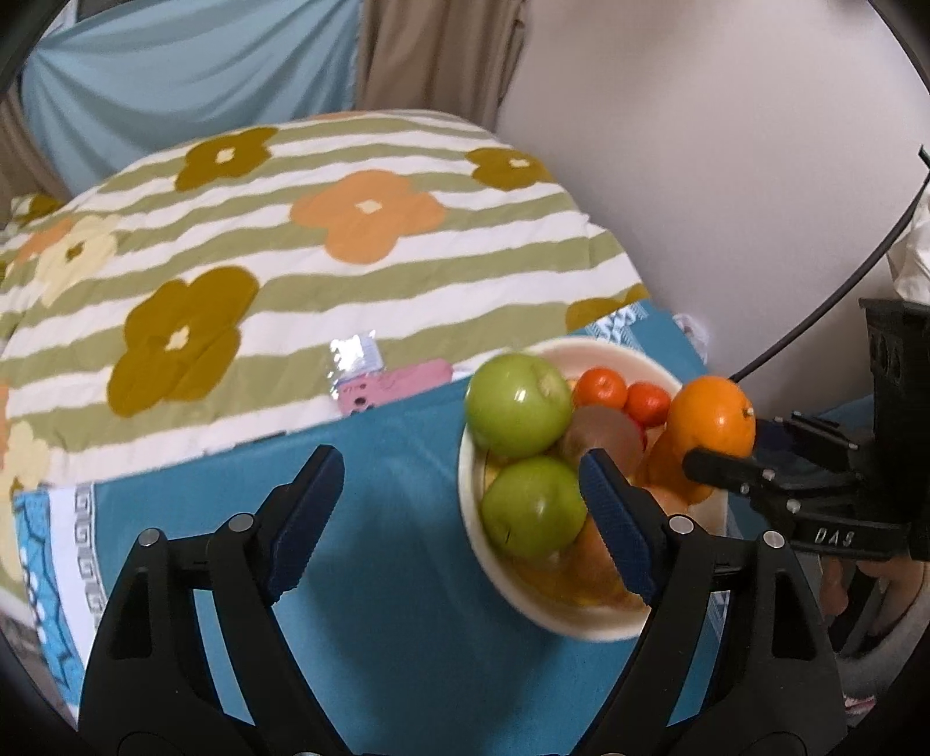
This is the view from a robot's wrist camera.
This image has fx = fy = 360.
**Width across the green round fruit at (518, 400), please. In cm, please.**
5.1 cm

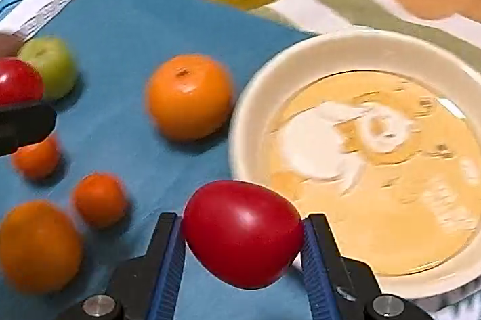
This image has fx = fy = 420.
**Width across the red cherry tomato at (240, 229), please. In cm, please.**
3.2 cm

